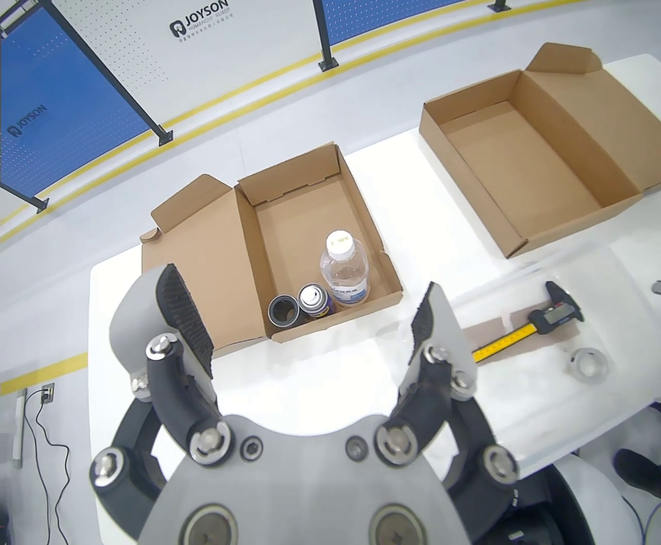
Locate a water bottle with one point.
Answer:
(345, 270)

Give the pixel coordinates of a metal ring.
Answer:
(589, 363)

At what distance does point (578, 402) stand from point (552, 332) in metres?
0.102

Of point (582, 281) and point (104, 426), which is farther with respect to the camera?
point (104, 426)

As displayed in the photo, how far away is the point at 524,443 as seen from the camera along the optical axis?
0.318m

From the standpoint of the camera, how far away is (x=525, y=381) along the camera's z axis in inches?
13.38

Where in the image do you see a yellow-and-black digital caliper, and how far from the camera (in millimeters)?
(537,322), 346 millimeters

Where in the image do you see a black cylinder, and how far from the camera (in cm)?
(282, 311), 39.3 cm

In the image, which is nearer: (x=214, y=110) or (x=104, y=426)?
(x=104, y=426)

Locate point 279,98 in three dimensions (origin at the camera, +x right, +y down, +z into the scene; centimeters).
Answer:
(-25.9, -140.5, 191.3)

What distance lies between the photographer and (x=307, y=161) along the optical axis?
483 mm

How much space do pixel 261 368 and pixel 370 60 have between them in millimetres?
2379

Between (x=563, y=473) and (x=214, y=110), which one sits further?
(x=214, y=110)

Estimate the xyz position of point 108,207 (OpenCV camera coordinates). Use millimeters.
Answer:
(-1664, -559, 1943)

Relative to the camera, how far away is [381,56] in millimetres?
1826

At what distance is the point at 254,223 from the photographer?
0.512 meters

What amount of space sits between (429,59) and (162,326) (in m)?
2.443

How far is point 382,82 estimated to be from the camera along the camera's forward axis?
1719mm

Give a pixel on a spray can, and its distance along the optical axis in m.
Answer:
[313, 300], 0.338 m

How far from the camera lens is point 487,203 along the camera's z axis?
1.264ft

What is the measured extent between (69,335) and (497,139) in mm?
2421

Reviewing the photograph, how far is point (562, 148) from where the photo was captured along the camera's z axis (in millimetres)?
419
